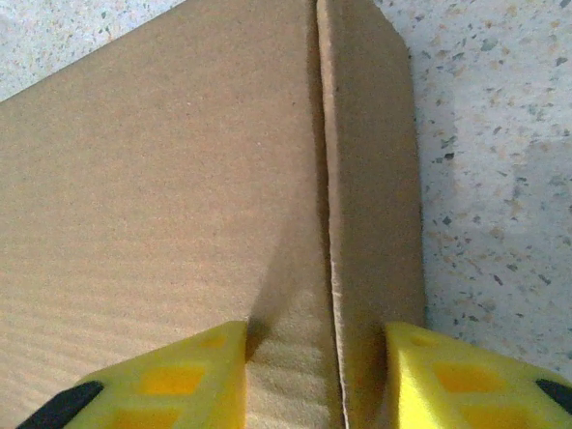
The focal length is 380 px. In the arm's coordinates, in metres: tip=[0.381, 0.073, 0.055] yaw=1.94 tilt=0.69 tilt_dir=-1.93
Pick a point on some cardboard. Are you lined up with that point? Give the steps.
Cardboard: at (189, 186)
Spot straight below the gripper: (316, 341)
Offset right in the image ~ -0.032 m
Offset up in the image ~ 0.039 m
Image right, in the arm's axes = (cos(yaw), sin(yaw)) = (cos(1.94), sin(1.94)) = (-0.361, 0.933)
Image up, in the arm's axes = (-sin(yaw), cos(yaw)) = (-0.933, -0.361)
Move = offset right * image right + offset up * image up = -0.032 * (-0.361, 0.933) + 0.039 * (-0.933, -0.361) = (-0.025, -0.044) m
Goal = tip + move = (0.381, 0.073) + (-0.025, -0.044) = (0.356, 0.029) m
Distance to move = sqrt((-0.025)**2 + (-0.044)**2) = 0.051 m
Lined up (within 0.02 m)? 0.051 >= 0.02, so no
